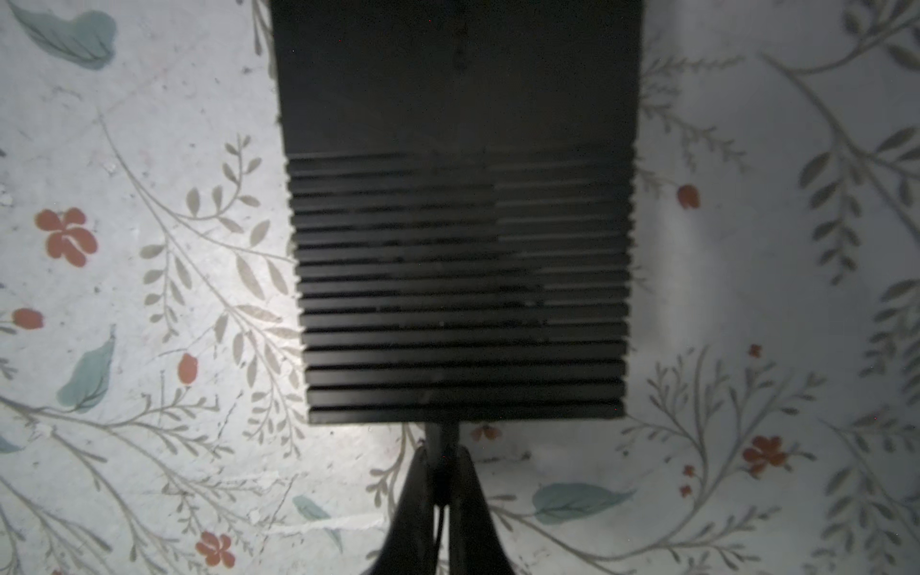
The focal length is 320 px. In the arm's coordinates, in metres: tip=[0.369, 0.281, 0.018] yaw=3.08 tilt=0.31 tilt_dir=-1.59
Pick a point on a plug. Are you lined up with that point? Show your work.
Plug: pixel (443, 434)
Where the gripper would land: (439, 447)
Offset right in the picture ≈ 0.001 m
Offset up in the picture ≈ 0.016 m
Picture right, in the arm's axes = (cos(yaw), sin(yaw)) = (cos(3.08), sin(3.08)) = (-0.998, 0.062)
Picture up, in the arm's axes = (-sin(yaw), cos(yaw)) = (-0.062, -0.998)
Move = offset right × picture right + offset up × picture up = 0.001 × (-0.998, 0.062) + 0.016 × (-0.062, -0.998) = (-0.002, -0.016) m
Target = tip + move = (0.369, 0.281) + (-0.002, -0.016) = (0.367, 0.265) m
Length of the move = √((-0.002)² + (-0.016)²) = 0.016 m
Lined up (within 0.02 m)? 0.016 < 0.02, so yes
